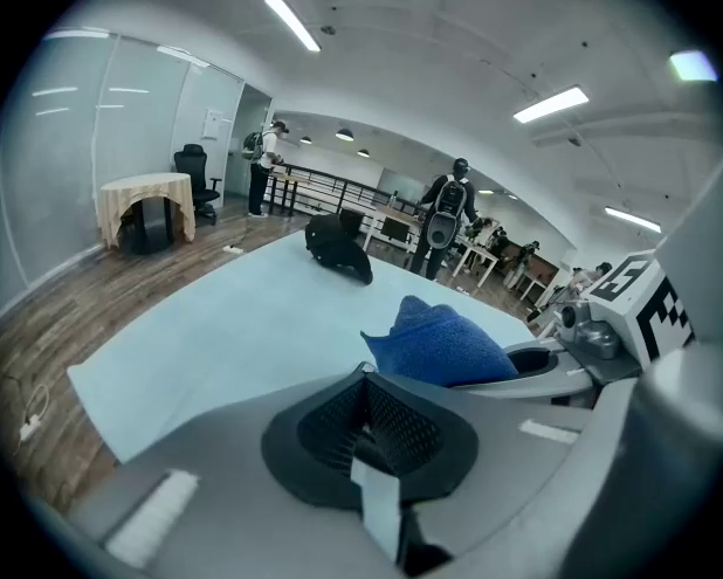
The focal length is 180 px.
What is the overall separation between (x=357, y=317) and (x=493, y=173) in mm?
4056

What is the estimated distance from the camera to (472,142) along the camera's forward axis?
234.2cm

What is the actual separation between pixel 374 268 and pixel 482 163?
3.724m

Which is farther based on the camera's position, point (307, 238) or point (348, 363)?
point (307, 238)

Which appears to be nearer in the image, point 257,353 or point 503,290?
point 257,353

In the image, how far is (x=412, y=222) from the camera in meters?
2.380

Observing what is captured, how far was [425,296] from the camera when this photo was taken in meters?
0.580

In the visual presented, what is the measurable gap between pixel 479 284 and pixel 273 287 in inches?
162.97

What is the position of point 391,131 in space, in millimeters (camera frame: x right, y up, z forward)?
(531, 2871, 2539)

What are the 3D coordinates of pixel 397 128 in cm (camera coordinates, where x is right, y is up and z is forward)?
(63.4, 292.2, 248.7)

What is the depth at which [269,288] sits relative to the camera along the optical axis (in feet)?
1.182

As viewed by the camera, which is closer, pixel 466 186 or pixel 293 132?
pixel 466 186

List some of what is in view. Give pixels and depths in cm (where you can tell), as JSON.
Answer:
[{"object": "person", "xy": [447, 212]}, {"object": "cloth", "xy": [442, 342], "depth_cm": 11.6}]

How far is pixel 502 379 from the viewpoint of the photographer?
98 mm

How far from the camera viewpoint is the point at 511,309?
3024 millimetres

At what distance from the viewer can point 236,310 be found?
0.927 feet

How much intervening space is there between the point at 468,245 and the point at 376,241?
1.831 m

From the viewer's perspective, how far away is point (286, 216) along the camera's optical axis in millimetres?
3071
